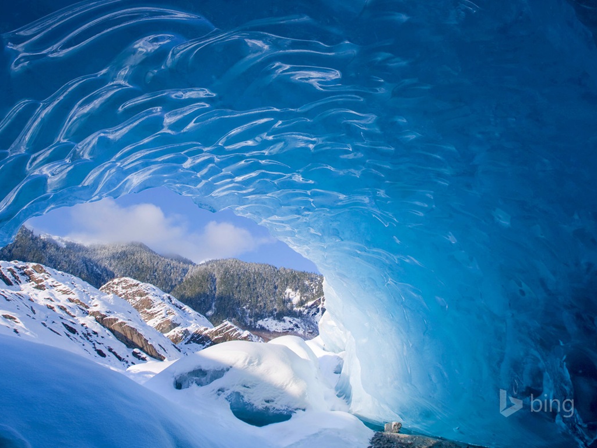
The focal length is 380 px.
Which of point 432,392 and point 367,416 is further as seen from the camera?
point 367,416

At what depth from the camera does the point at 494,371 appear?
21.0 feet

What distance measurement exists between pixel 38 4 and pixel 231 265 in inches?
2315

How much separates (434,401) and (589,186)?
5.21m

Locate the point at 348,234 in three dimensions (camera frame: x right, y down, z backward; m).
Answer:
(0.99, 0.20, -7.74)

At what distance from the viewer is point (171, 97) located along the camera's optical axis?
13.7 ft

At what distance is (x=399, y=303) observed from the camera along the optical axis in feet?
26.8

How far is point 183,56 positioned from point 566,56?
3677 millimetres

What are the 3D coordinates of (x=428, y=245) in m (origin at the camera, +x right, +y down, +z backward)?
(2.24, 0.37, -6.78)

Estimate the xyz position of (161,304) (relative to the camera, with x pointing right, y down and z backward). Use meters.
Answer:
(-14.37, 8.38, -39.19)

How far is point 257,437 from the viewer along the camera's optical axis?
26.8 ft

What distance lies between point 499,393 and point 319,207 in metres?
4.22

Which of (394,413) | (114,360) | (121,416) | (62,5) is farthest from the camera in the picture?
(114,360)

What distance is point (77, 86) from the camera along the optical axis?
350cm

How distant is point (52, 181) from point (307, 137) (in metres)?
3.21

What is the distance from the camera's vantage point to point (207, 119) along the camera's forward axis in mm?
4743

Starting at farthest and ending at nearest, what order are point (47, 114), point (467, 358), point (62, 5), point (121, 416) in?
point (467, 358) > point (121, 416) > point (47, 114) > point (62, 5)

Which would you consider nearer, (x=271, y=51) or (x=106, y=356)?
(x=271, y=51)

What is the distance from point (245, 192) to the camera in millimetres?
6882

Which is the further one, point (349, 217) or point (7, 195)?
point (349, 217)

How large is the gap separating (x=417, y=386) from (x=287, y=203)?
4613 mm

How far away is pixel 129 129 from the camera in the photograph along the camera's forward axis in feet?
14.4

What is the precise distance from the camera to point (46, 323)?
20964 millimetres
